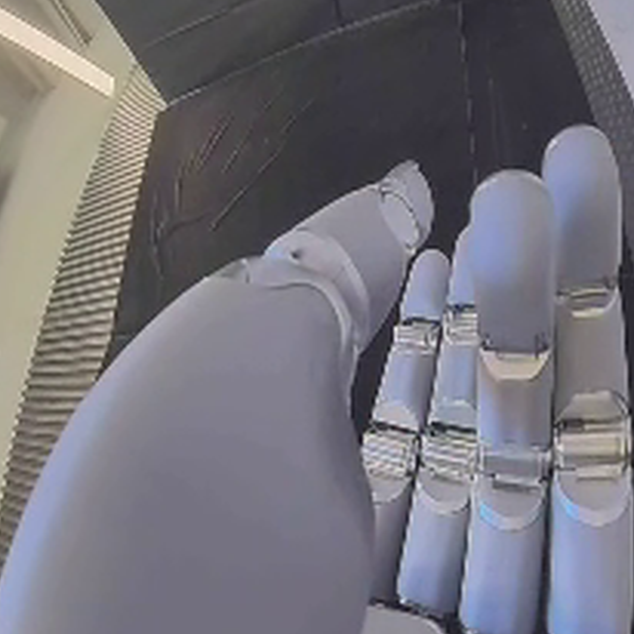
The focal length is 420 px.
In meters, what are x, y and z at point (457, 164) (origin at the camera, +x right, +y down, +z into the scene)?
(0.293, -0.259, 0.831)

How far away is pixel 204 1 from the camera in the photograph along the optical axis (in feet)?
3.801

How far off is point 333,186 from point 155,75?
0.848 m

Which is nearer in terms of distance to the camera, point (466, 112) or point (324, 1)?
point (466, 112)

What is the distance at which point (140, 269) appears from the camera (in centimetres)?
113.9

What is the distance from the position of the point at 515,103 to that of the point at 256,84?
74.9 centimetres

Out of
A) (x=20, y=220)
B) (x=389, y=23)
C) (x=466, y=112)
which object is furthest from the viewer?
(x=20, y=220)

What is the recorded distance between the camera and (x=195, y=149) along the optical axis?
3.980 feet

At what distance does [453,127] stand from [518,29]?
0.317 meters

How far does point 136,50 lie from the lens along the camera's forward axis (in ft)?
4.147

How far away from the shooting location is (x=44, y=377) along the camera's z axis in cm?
118.6

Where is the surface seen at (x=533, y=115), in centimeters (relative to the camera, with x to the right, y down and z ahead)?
(46.2, -35.3, 79.2)

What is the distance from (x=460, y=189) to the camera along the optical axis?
80.6 centimetres

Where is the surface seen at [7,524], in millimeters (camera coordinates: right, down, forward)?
(-983, 508, 1035)

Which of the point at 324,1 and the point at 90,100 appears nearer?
the point at 324,1

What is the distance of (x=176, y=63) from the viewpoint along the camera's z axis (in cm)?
129.8

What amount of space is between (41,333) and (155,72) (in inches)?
32.69

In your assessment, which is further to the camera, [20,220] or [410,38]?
[20,220]

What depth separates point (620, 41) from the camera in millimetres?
251

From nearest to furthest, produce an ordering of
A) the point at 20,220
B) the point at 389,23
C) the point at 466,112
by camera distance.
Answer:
the point at 466,112, the point at 389,23, the point at 20,220

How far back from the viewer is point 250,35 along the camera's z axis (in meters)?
1.225

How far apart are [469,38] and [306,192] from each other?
20.92 inches

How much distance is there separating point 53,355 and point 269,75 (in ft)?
3.234
